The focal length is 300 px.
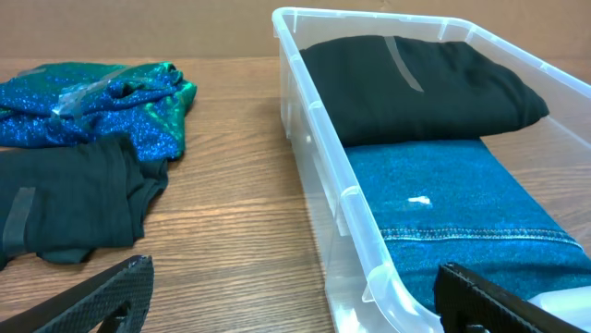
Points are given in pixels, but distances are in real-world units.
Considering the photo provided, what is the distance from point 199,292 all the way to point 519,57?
16.00 inches

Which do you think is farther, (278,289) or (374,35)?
(374,35)

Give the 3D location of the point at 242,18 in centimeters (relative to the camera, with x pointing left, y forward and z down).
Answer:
(10.0, 54.5, -27.2)

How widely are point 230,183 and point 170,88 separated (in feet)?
0.49

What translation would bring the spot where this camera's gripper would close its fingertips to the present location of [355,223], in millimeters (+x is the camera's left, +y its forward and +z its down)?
(-27, 38, -9)

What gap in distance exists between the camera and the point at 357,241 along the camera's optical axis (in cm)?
12.7

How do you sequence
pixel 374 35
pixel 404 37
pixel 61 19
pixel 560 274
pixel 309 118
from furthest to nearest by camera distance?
1. pixel 61 19
2. pixel 404 37
3. pixel 374 35
4. pixel 560 274
5. pixel 309 118

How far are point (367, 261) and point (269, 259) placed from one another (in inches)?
6.24

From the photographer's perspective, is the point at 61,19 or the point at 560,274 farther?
the point at 61,19

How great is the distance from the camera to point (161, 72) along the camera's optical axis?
382mm

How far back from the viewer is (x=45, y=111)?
315mm

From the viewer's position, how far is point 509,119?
301 millimetres

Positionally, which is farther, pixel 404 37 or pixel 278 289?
pixel 404 37

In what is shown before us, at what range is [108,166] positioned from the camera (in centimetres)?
28.1

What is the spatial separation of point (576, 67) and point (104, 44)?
3.489 feet

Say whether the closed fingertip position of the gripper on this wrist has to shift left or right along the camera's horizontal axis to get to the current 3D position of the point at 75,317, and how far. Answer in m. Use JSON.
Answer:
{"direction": "left", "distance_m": 0.046}

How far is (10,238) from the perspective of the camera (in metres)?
0.23

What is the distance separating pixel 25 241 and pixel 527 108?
0.46 m

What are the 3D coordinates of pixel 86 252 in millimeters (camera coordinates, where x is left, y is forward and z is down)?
(167, 236, 68)

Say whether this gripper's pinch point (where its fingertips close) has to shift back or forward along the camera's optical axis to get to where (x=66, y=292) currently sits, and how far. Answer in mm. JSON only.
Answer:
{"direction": "back", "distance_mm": 29}

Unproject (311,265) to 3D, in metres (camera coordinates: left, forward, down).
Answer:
(-0.013, 0.262, 0.086)

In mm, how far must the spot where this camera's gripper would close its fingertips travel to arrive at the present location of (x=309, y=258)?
179

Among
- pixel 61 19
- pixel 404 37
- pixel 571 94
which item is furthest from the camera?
pixel 61 19

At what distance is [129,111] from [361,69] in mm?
252

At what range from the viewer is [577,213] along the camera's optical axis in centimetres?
34.5

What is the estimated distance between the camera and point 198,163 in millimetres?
344

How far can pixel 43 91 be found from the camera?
33.2 centimetres
